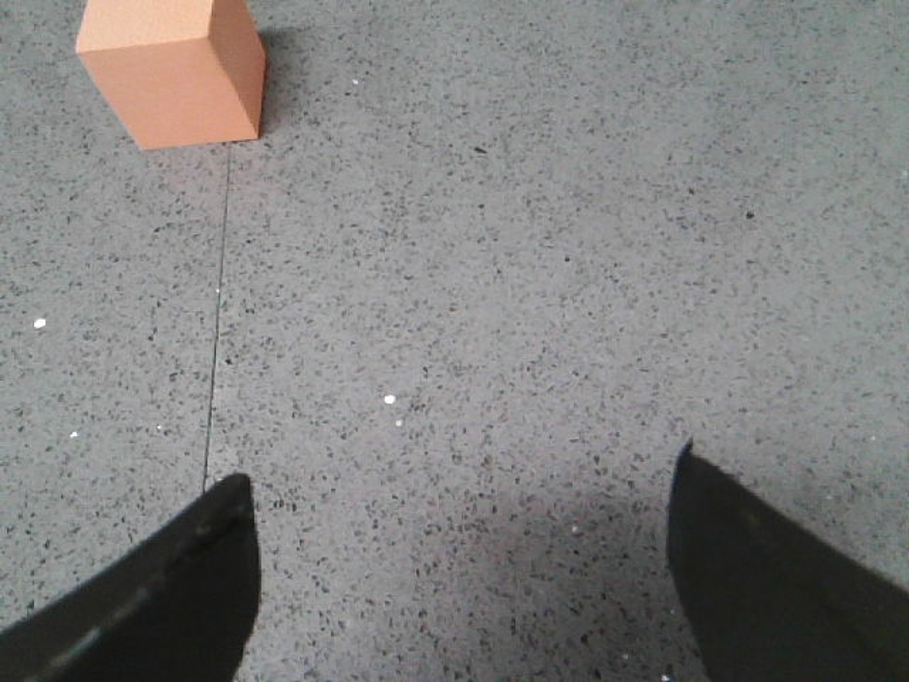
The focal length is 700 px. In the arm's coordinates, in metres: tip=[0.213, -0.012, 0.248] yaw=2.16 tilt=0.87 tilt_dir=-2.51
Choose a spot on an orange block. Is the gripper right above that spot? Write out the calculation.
Orange block: pixel (178, 64)
Where the gripper would land: (493, 623)
Gap right in the image ~ -0.128 m
Gap up in the image ~ 0.225 m
Image right, in the arm's axes = (cos(yaw), sin(yaw)) = (cos(2.16), sin(2.16)) = (-0.556, 0.831)
Image up, in the arm's axes = (-sin(yaw), cos(yaw)) = (-0.831, -0.556)
Move = gap right * image right + gap up * image up = -0.128 * (-0.556, 0.831) + 0.225 * (-0.831, -0.556) = (-0.116, -0.231) m
Target = tip + move = (0.213, -0.012) + (-0.116, -0.231) = (0.097, -0.243) m
Distance to move = sqrt((-0.116)**2 + (-0.231)**2) = 0.258 m
Lined up (within 0.02 m)? 0.258 >= 0.02, so no
